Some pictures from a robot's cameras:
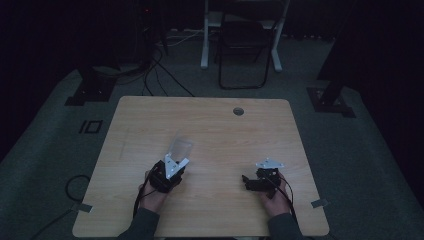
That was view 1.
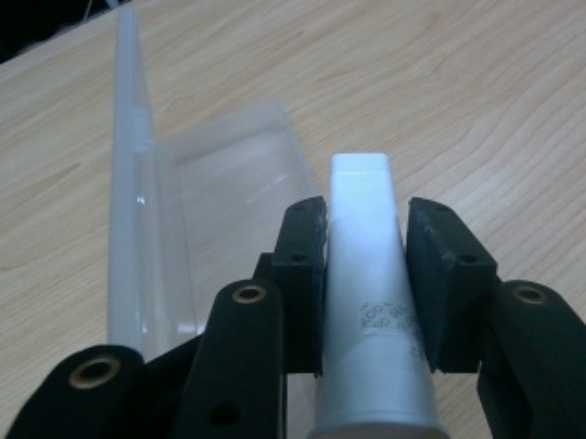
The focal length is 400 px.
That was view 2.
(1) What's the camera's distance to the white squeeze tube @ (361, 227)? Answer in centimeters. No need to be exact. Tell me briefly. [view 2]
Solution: 11 cm.
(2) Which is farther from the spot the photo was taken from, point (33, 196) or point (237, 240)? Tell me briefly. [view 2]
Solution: Point (33, 196) lies farther out.
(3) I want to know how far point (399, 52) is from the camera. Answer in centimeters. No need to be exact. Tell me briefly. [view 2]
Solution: Roughly 25 cm.
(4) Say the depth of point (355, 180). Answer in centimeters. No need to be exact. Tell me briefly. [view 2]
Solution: Point (355, 180) sits about 13 cm away.
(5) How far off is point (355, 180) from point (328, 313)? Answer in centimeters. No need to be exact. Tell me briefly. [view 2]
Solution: Straight line: 6 cm.
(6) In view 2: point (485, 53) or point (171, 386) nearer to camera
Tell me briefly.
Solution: Point (171, 386) is in front.
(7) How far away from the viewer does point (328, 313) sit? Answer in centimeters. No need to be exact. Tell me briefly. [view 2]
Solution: It's 9 cm away.
